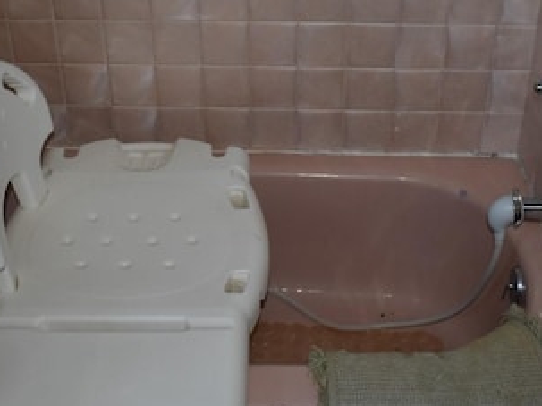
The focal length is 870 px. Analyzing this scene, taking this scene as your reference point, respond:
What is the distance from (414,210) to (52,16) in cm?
83

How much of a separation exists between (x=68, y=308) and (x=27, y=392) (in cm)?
15

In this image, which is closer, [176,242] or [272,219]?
[176,242]

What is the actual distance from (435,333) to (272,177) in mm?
468

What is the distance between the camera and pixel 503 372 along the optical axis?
1318mm

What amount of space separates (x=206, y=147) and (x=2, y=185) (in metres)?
0.44

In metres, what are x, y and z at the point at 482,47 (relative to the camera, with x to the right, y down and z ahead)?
(0.41, -0.31, 1.70)

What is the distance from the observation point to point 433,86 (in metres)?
1.75

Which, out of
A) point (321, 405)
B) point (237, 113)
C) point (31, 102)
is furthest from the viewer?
point (237, 113)

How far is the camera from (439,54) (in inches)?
67.1

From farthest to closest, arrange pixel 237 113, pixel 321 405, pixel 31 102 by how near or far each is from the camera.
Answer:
1. pixel 237 113
2. pixel 31 102
3. pixel 321 405

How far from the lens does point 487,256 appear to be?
1.75 meters

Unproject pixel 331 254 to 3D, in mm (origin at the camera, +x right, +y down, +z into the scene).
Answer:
(132, 112, 1917)

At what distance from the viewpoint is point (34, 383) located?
4.08 ft

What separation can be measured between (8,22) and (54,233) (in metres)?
0.47

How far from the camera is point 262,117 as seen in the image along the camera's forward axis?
1805 mm

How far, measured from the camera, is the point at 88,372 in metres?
1.25

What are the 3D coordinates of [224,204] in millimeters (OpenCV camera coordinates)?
(-83, 2, 1555)

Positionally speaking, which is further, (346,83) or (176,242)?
(346,83)

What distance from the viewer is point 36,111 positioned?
1535mm

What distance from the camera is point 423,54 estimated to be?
67.1 inches

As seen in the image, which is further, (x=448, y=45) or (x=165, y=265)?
(x=448, y=45)

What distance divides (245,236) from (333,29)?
47 cm
